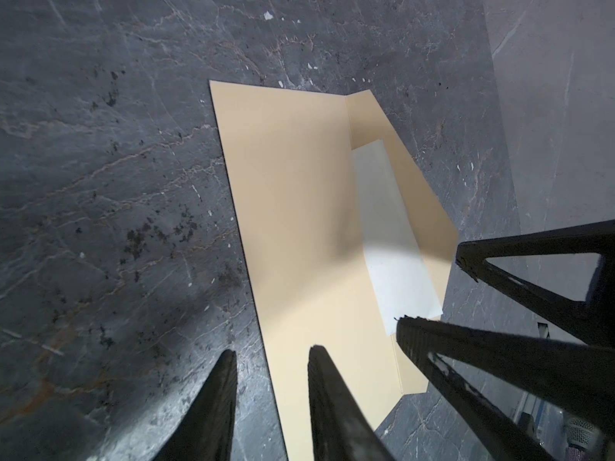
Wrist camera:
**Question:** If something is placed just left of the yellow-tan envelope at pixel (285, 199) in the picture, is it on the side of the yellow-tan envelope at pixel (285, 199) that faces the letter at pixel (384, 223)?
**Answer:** no

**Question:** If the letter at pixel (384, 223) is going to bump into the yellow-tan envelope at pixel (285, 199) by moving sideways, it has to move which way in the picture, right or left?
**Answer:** left

